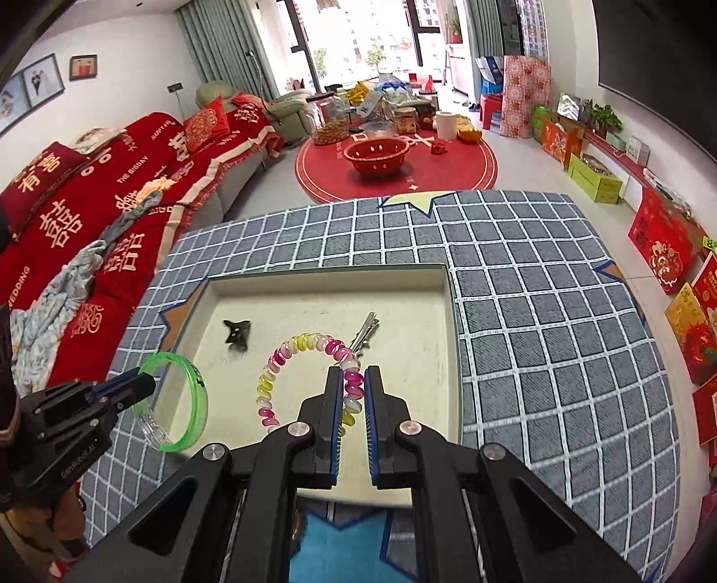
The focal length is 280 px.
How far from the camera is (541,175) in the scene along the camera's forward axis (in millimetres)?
1318

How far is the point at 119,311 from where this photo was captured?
2.264ft

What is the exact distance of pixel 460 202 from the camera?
1.211 feet

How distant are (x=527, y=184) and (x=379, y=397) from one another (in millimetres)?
1746

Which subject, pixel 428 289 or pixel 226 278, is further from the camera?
pixel 226 278

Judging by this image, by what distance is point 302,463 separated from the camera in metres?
0.067

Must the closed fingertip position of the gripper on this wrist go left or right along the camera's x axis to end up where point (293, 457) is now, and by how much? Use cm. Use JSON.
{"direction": "left", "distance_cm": 1.7}

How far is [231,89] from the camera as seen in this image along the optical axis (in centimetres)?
194.1

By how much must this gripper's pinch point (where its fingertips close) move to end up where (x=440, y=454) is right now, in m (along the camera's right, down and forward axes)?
(0.023, 0.003, -0.065)

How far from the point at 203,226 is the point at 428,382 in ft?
4.323

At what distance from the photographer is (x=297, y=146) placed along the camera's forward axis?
2222mm

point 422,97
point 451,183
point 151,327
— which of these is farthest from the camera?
point 422,97

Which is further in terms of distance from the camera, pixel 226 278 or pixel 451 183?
pixel 451 183

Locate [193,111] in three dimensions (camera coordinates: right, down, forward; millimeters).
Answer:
(-1646, -2040, 1993)

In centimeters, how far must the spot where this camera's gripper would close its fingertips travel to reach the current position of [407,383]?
11.3

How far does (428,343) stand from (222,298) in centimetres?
26.7

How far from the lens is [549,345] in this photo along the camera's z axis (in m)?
0.215

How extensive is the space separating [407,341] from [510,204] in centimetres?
28.1

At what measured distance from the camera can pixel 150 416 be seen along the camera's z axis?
165 mm

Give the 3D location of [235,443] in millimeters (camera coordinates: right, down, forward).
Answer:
(-108, 128, 220)

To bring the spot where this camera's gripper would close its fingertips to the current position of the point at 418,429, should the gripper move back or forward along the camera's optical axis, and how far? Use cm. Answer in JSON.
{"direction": "back", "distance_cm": 5.4}

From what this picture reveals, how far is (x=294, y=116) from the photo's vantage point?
1.917 metres

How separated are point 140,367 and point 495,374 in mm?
299

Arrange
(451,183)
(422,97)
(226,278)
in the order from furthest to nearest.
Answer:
(422,97)
(451,183)
(226,278)

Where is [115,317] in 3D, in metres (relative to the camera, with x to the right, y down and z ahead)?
(-0.787, 0.036, 0.673)

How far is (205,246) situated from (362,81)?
139.8 centimetres

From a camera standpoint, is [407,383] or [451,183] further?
[451,183]
